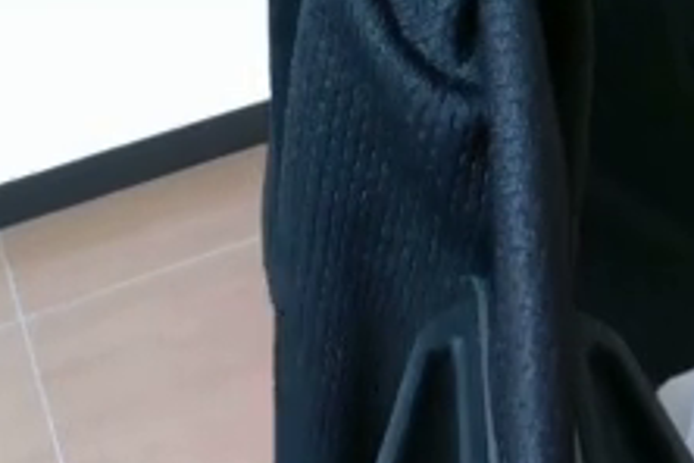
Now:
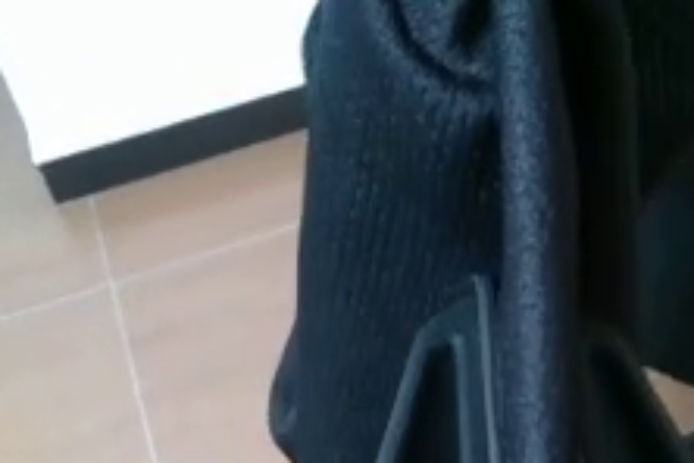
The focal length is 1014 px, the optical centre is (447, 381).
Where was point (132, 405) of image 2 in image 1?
[45, 438]
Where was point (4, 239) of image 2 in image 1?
out of view
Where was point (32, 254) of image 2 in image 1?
out of view
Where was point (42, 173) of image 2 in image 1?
out of view
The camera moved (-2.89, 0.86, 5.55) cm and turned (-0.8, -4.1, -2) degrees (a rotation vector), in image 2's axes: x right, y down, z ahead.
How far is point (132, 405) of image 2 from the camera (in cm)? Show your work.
Match in image 1: (45, 438)
Lens distortion: small
Corrected for the turn = (45, 438) rotated by (0.8, 4.1, 2) degrees = (126, 410)
Parallax in x = 126 - 132 = -6 px, too small to triangulate
Depth by eye ~ 147.1 cm
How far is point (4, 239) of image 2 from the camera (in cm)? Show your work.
Match in image 1: out of view, so can't triangulate
Depth by eye ~ 173.4 cm
